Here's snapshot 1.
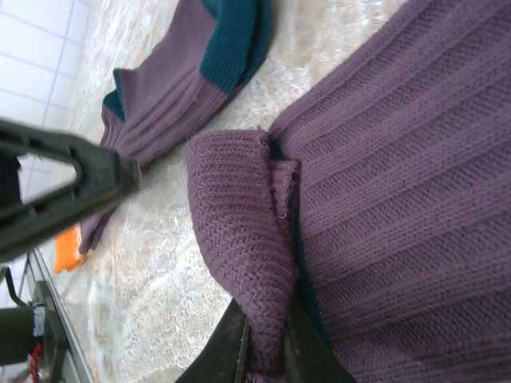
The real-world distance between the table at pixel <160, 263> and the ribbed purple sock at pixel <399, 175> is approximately 15.0 centimetres.
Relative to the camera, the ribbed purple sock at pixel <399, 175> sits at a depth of 7.9 centimetres.
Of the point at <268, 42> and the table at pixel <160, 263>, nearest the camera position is the point at <268, 42>.
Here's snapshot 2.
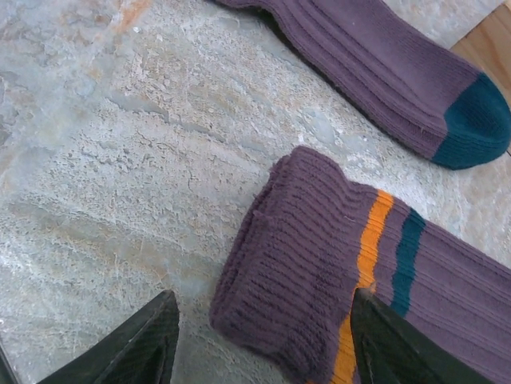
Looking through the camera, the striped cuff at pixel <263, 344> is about 9.5 centimetres away.
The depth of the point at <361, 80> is 17.1 centimetres.
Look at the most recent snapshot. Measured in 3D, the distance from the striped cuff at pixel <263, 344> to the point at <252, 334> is 0.5 centimetres.
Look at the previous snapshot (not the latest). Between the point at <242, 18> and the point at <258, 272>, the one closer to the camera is the point at <258, 272>.
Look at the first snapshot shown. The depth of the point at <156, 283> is 18.5 centimetres.
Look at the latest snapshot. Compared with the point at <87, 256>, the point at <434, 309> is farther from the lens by 2.7 centimetres.
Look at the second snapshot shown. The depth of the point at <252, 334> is 9.3 centimetres.
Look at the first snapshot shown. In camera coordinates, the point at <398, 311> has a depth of 7.4 centimetres.
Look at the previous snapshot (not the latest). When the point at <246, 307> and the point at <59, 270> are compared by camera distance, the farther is the point at <59, 270>.
